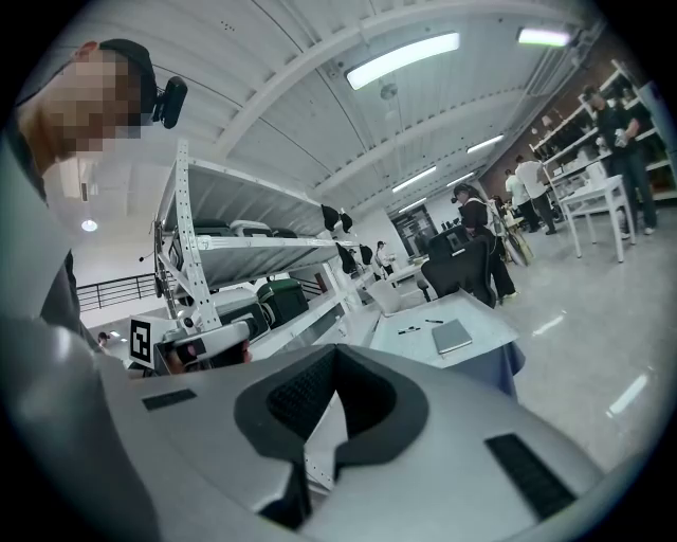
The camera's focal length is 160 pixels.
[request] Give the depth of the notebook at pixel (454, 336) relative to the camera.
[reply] 0.61 meters
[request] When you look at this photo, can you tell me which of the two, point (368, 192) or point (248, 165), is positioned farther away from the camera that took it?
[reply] point (368, 192)
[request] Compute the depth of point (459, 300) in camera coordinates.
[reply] 0.90 meters
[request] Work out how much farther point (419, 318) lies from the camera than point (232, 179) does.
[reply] 0.28 meters
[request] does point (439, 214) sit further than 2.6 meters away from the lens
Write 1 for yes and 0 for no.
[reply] 1
